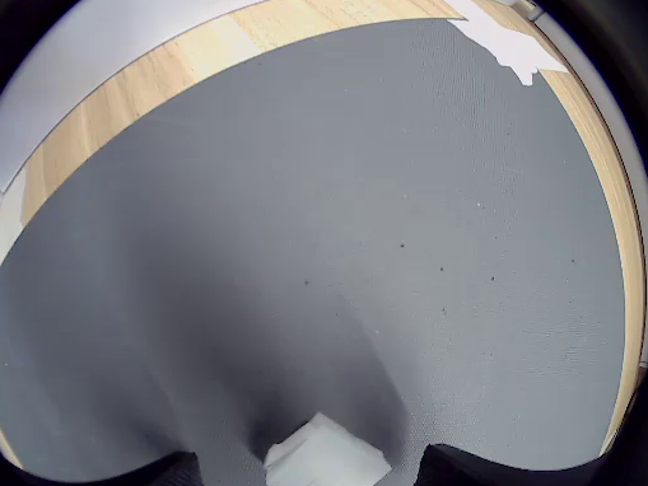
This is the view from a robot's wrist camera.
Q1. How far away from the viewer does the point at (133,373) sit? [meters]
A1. 0.081 meters

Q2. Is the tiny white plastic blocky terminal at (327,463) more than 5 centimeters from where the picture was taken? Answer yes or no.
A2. yes

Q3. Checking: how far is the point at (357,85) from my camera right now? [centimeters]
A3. 9.8 centimeters

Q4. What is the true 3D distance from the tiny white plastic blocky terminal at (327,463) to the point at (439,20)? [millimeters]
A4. 166 millimeters

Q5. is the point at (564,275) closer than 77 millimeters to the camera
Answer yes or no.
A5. no

